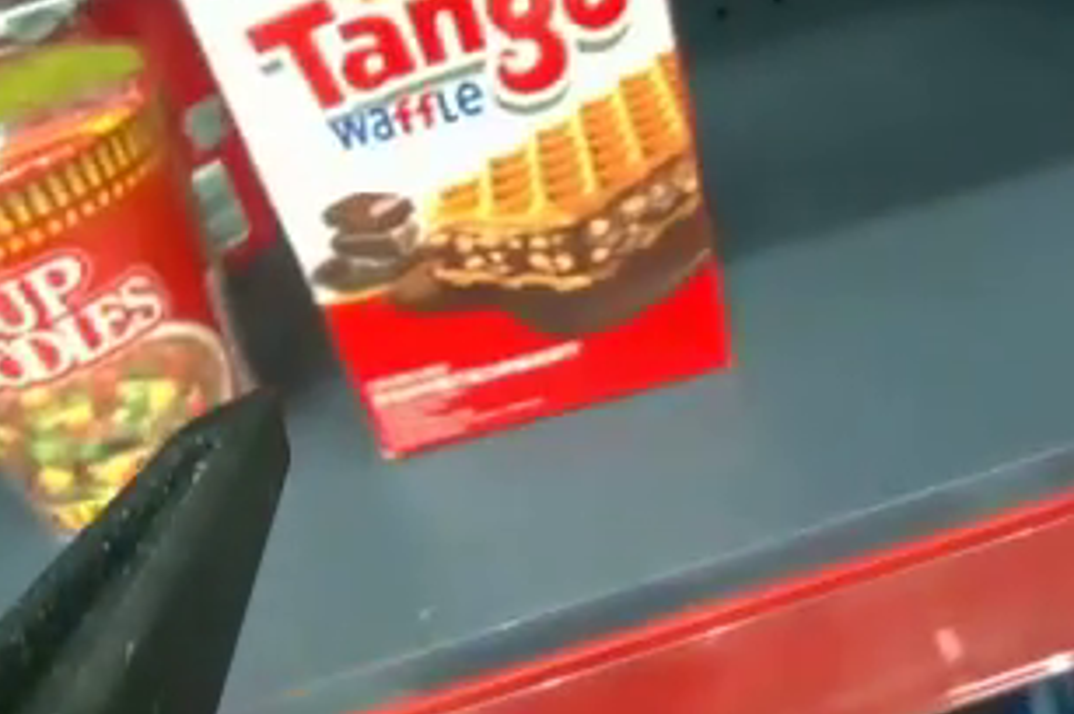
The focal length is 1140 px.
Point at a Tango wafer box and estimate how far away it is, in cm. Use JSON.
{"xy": [484, 141], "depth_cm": 25.9}
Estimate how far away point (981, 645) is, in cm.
26.1
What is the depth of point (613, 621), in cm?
25.3
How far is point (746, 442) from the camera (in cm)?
28.9
